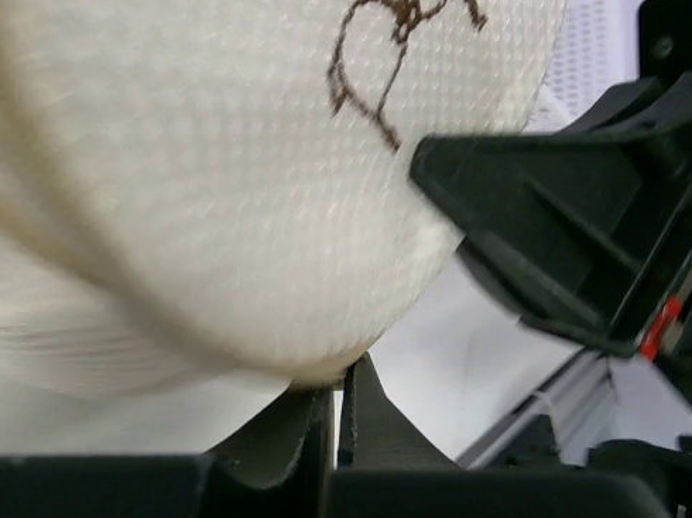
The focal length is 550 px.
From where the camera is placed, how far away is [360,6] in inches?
4.67

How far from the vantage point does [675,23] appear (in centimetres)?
21.7

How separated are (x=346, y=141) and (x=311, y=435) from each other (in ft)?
0.25

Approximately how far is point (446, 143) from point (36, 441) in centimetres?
20.6

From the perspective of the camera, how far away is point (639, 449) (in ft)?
1.24

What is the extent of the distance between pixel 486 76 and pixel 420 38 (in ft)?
0.09

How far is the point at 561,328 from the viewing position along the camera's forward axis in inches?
6.57

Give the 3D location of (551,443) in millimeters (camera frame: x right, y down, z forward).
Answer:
(200, 180, 520)

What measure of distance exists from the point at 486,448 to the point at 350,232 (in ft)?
1.23

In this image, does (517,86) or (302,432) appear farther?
(517,86)

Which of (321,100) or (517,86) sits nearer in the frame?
(321,100)

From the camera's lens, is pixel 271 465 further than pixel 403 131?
No

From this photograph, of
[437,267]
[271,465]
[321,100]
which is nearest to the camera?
[271,465]

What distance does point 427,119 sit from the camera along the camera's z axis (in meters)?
0.14

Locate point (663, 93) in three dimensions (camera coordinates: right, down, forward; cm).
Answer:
(11.6, -6.1, 20.1)

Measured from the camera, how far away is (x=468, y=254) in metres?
0.17

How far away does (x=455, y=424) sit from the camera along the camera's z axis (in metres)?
0.44

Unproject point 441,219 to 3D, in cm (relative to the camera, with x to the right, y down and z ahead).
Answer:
(2.6, -1.1, 15.3)

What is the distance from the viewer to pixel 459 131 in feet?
0.49

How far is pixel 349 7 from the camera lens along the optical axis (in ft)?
0.39

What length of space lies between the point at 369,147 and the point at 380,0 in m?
0.03

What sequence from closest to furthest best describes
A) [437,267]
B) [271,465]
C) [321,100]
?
[271,465], [321,100], [437,267]

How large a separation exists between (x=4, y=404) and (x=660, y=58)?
30.2cm
